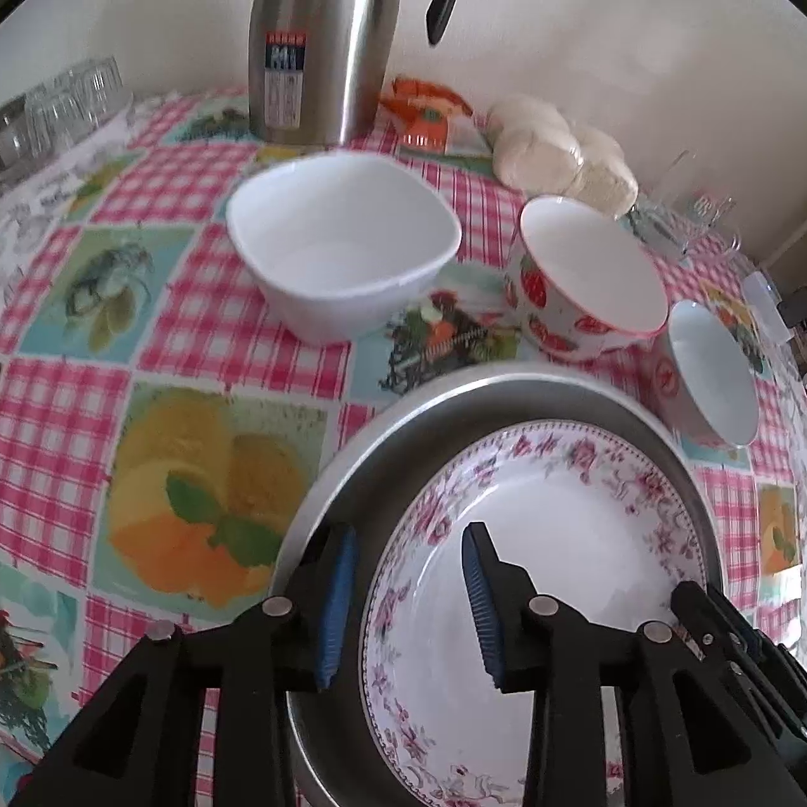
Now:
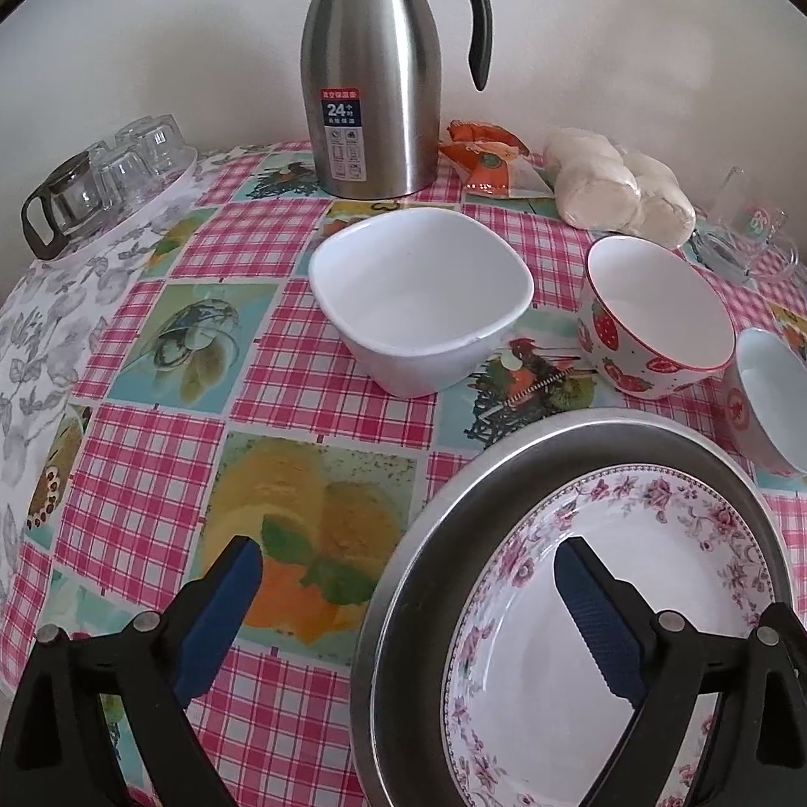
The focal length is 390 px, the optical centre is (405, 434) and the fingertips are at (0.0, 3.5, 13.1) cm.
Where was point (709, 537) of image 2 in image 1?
[635, 501]
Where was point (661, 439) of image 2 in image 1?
[586, 399]
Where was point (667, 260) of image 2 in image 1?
[604, 225]
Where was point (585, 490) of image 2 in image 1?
[506, 446]
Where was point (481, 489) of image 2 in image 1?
[394, 440]
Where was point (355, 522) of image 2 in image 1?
[262, 477]
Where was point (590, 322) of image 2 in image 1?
[517, 278]
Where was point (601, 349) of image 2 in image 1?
[527, 305]
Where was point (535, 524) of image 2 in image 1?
[452, 478]
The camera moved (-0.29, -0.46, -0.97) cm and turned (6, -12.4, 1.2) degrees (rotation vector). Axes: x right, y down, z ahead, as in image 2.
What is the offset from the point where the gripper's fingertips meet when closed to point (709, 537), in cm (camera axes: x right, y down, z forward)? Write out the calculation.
In image 1: (635, 501)
Lens distortion: too large to triangulate
Estimated depth ≈ 14.6 cm
Right of the camera ≈ 15.2 cm
Down from the camera ≈ 5.2 cm
Offset = (right, down, depth) − fingertips = (15.2, 5.2, 14.6) − (0.0, 3.5, 13.1) = (15.2, 1.7, 1.5) cm
Between the fingers? no
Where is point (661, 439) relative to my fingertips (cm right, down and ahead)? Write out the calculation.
In image 1: (586, 399)
Lens distortion: too large to triangulate
Estimated depth ≈ 15.3 cm
Right of the camera ≈ 11.9 cm
Down from the camera ≈ 0.3 cm
Offset = (right, down, depth) − fingertips = (11.9, 0.3, 15.3) − (0.0, 3.5, 13.1) = (11.9, -3.2, 2.2) cm
Between the fingers? no
